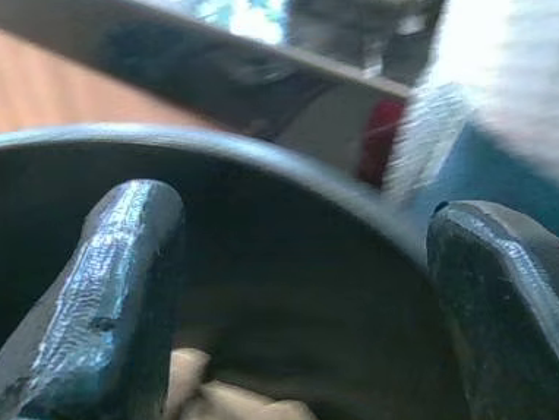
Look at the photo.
How much deeper does the spot at (466, 133) sit in the image than the spot at (518, 114) in mm? Answer in a sentence.

Behind the spot at (518, 114), at a greater camera distance, sits the spot at (466, 133), by 61 mm.

Report the depth value at the spot at (467, 218). In mm, please. Answer in a sentence.

Measured from the camera, the spot at (467, 218) is 89 mm away.

Along the viewing direction, how far away is the spot at (125, 196) in mm? Answer in a sentence.

The spot at (125, 196) is at a depth of 85 mm.

Looking at this photo, is the spot at (400, 16) or the spot at (461, 305) farther from where the picture was taken? Answer in a sentence.

Of the two, the spot at (400, 16) and the spot at (461, 305), the farther is the spot at (400, 16).

